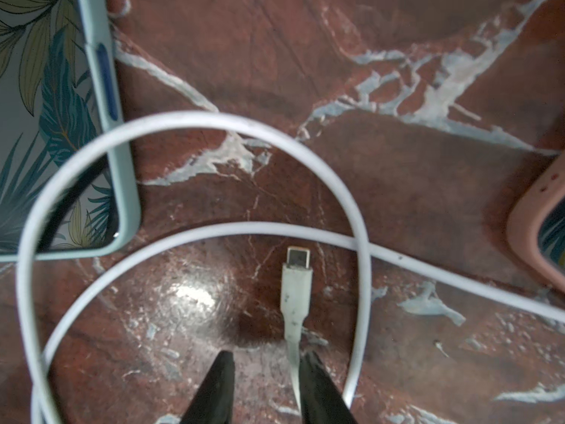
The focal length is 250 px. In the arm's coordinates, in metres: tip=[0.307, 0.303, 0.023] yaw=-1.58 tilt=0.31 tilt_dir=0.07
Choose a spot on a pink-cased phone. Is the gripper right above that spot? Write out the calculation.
Pink-cased phone: at (563, 171)
Spot straight below the gripper: (267, 345)
Error right in the picture ~ 0.094 m
Error up in the picture ~ 0.066 m
Picture right, in the arm's axes = (cos(yaw), sin(yaw)) = (cos(-1.58), sin(-1.58)) = (-0.009, -1.000)
Picture up, in the arm's axes = (-sin(yaw), cos(yaw)) = (1.000, -0.009)
Move = error right * picture right + error up * picture up = 0.094 * (-0.009, -1.000) + 0.066 * (1.000, -0.009) = (0.065, -0.095) m
Goal = tip + move = (0.307, 0.303) + (0.065, -0.095) = (0.372, 0.208) m
Length of the move = sqrt(0.065**2 + (-0.095)**2) = 0.115 m
Lined up (within 0.02 m)? 0.115 >= 0.02, so no
